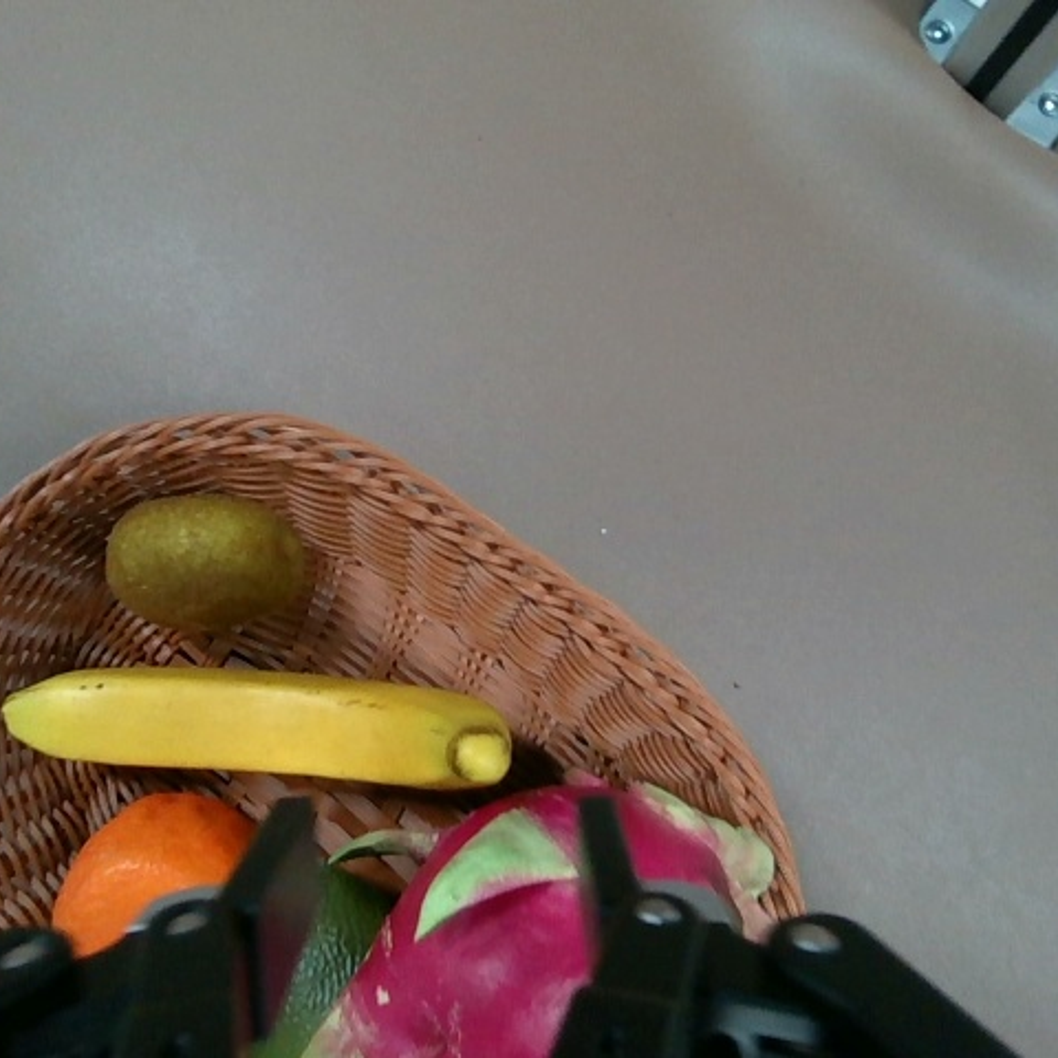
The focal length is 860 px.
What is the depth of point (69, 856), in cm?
33.7
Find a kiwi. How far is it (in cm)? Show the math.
Pixel: (199, 563)
Edge pixels: (106, 563), (305, 563)
Span in pixels = 305 - 106 = 199 px
Physical span ≈ 6.9 cm
Distance from the camera = focal length × physical span / span in pixels = 860 × 6.9 / 199 = 29.8 cm
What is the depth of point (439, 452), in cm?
37.0
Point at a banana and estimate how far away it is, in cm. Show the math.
Pixel: (155, 717)
Edge pixels: (253, 770), (261, 673)
Span in pixels = √((261 - 253)² + (770 - 673)²) = 97 px
Physical span ≈ 3.5 cm
Distance from the camera = focal length × physical span / span in pixels = 860 × 3.5 / 97 = 31.0 cm
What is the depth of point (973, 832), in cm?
34.0
